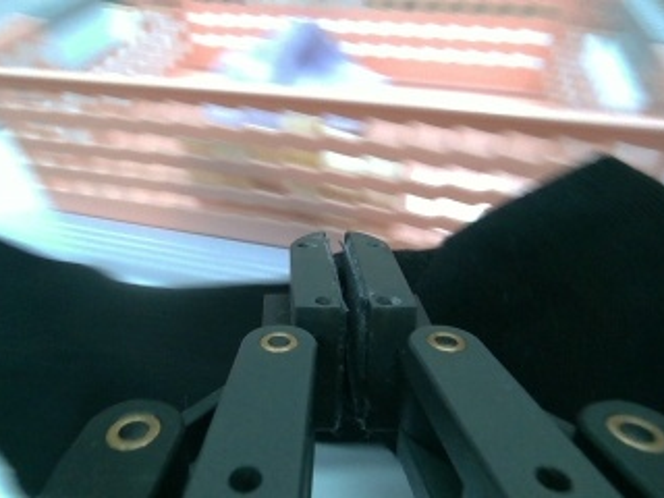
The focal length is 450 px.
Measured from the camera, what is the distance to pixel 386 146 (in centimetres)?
15.9

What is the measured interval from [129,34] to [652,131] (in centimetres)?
29.1

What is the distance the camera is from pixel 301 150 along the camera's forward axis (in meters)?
0.168

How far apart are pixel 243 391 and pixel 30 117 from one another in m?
0.188

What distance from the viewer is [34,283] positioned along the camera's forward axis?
0.617ft

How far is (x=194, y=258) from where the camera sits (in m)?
0.208

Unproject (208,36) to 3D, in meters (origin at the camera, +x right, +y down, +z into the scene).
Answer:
(-0.097, -0.167, 0.346)

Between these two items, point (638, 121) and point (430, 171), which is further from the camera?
point (430, 171)

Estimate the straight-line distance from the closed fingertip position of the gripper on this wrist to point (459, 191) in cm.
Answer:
7.6

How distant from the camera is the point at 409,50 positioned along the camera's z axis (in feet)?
1.066

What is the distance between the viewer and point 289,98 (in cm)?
15.2

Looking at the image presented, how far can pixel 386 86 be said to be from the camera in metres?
0.331

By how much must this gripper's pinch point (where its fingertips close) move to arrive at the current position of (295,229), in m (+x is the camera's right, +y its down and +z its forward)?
(-0.017, -0.015, 0.087)

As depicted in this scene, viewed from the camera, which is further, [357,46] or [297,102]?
[357,46]

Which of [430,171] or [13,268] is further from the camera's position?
[13,268]

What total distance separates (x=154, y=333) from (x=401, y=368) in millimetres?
126

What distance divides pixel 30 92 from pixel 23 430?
131 millimetres

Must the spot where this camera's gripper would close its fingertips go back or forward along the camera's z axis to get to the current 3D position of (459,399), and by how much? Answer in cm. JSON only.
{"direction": "back", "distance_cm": 5.2}

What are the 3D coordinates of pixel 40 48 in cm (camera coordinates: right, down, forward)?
(-15.0, -10.3, 22.0)

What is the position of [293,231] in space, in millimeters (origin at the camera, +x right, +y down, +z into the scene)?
(-18, -8, 202)

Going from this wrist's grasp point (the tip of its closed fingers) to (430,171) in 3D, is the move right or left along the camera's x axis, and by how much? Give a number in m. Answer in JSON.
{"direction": "right", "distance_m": 0.034}

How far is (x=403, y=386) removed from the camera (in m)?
0.081

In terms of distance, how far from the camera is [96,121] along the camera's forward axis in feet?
0.588

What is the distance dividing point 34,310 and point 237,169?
0.343ft

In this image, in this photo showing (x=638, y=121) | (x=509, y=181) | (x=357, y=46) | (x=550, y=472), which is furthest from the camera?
(x=357, y=46)

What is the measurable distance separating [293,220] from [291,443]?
14.9 centimetres

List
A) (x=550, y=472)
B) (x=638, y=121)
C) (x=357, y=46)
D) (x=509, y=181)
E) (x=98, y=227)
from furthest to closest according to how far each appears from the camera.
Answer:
(x=357, y=46), (x=98, y=227), (x=509, y=181), (x=638, y=121), (x=550, y=472)
